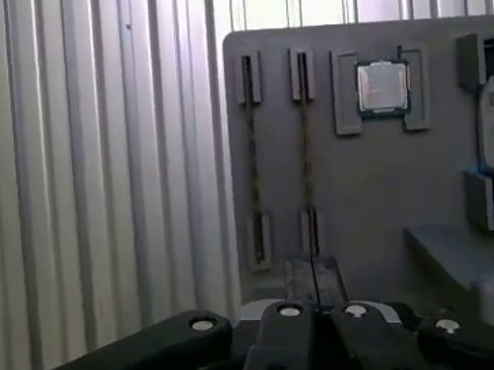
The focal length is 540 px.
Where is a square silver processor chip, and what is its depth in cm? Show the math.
Pixel: (382, 80)
Opposite edges: (383, 61), (383, 114)
Apparent size = 114 - 61 = 53 px
True size ≈ 3.5 cm
Depth = focal length * true size / apparent size = 540 * 3.5 / 53 = 35.7 cm
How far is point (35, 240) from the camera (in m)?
0.373
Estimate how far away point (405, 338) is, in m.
0.100
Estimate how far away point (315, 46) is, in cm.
36.8
